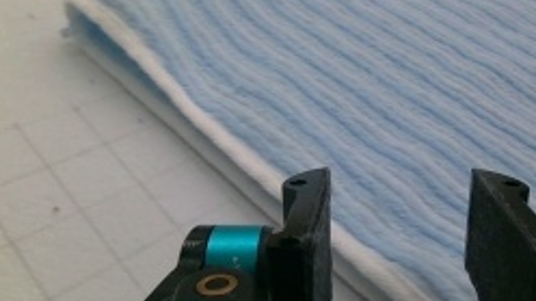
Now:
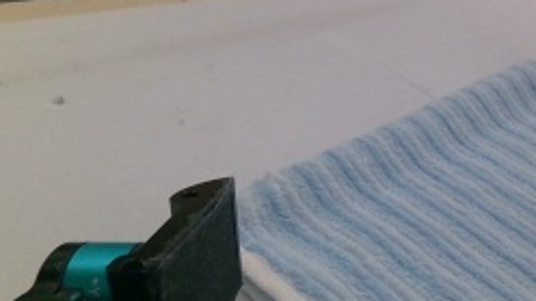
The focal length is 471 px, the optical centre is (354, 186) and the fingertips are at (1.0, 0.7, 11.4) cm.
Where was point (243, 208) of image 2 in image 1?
out of view
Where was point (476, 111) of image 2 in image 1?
out of view
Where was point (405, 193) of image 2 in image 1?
[264, 3]
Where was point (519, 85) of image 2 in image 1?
out of view
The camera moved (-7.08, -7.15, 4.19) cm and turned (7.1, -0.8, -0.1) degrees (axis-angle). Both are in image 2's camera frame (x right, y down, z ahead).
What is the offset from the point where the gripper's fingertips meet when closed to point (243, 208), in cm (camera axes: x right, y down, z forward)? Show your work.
Same point in image 1: out of view, so can't triangulate
Estimated depth ≈ 19.3 cm
Right of the camera = (x - centre x) × depth / focal length = (243 - 354) × 19.3 / 471 = -4.5 cm
Down from the camera = (y - centre y) × depth / focal length = (208 - 186) × 19.3 / 471 = 0.9 cm
From the fingertips = (right, down, depth) - fingertips = (-4.5, 0.9, 19.3) - (1.0, 0.7, 11.4) = (-5.5, 0.2, 7.9) cm
If I closed now, would that point be between the fingertips? no
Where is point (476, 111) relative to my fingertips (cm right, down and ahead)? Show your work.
Same point in image 1: out of view, so can't triangulate
Estimated depth ≈ 28.8 cm
Right of the camera = (x - centre x) × depth / focal length = (476 - 354) × 28.8 / 471 = 7.5 cm
Down from the camera = (y - centre y) × depth / focal length = (111 - 186) × 28.8 / 471 = -4.6 cm
From the fingertips = (right, down, depth) - fingertips = (7.5, -4.6, 28.8) - (1.0, 0.7, 11.4) = (6.5, -5.3, 17.4) cm
If I closed now, would that point be between the fingertips? no
